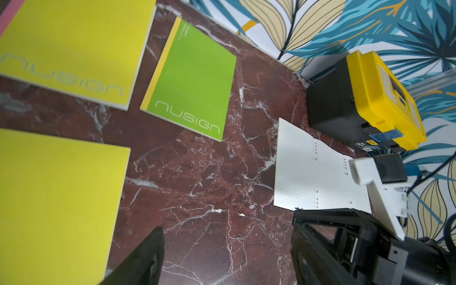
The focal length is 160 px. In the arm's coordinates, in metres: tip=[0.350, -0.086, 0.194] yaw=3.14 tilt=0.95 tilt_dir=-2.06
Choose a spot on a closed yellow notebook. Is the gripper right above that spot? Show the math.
Closed yellow notebook: pixel (56, 197)
Where the gripper would land: (162, 213)
Error right in the picture ≈ -0.117 m
Error up in the picture ≈ 0.020 m
Picture right, in the arm's axes = (cos(yaw), sin(yaw)) = (cos(3.14), sin(3.14)) = (-1.000, 0.002)
Picture up, in the arm's axes = (-sin(yaw), cos(yaw)) = (-0.002, -1.000)
Move = error right × picture right + error up × picture up = -0.117 × (-1.000, 0.002) + 0.020 × (-0.002, -1.000) = (0.117, -0.020) m
Target = tip + move = (0.350, -0.086) + (0.117, -0.020) = (0.467, -0.106) m
Length of the move = √(0.117² + (-0.020)²) = 0.119 m
Lined up (within 0.02 m)? 0.119 ≥ 0.02, so no
